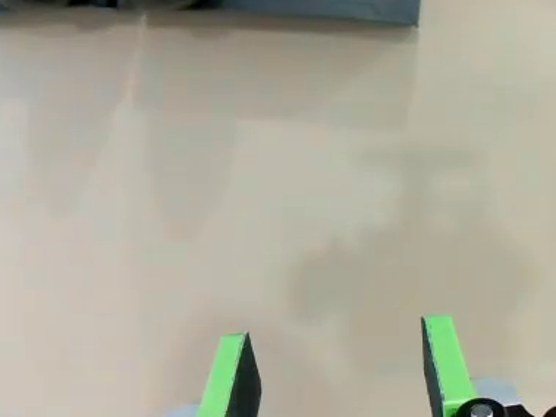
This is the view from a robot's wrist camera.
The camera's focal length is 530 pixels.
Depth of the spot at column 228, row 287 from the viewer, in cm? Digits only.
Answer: 41.2
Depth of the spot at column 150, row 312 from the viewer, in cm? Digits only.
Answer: 42.6
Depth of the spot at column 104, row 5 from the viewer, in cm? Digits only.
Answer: 36.6
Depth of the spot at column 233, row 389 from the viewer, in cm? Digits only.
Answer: 12.4
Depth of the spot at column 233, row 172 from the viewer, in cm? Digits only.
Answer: 40.9
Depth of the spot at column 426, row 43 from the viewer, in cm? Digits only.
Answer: 37.7
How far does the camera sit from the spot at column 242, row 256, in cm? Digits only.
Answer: 40.9
